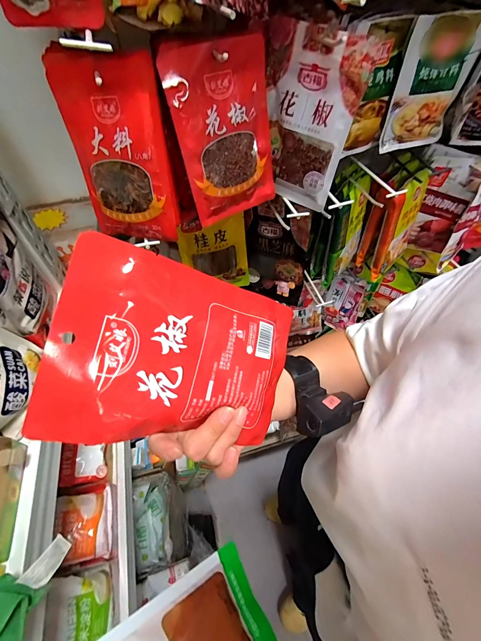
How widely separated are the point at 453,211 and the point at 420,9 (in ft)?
1.386

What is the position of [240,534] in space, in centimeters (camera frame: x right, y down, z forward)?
(-0.1, 79.4, 109.6)

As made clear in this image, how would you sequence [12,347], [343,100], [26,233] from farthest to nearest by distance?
[26,233] → [12,347] → [343,100]

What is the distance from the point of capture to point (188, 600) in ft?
0.876

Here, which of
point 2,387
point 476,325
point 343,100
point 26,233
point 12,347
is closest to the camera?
point 476,325

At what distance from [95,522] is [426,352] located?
772 millimetres

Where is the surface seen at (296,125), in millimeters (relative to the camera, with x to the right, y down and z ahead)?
(81, -283, 429)

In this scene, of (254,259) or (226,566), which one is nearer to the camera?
(226,566)

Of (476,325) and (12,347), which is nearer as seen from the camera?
(476,325)

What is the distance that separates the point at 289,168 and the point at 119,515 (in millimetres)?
844

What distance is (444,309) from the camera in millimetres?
231

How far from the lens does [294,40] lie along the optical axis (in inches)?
14.81

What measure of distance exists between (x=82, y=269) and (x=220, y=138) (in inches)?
11.93

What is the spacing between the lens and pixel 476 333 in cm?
19.9

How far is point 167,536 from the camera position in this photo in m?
0.847

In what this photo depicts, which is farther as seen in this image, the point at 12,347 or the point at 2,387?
the point at 12,347

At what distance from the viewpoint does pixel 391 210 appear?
24.00 inches

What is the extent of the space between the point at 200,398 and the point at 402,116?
1.848 ft

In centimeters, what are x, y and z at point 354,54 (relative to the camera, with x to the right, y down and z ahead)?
(13.4, -31.4, 34.8)

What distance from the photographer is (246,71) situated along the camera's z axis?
377 mm

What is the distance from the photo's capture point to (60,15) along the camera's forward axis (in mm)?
290

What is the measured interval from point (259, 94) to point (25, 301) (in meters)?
0.488

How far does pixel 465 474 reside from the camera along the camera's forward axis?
0.572ft
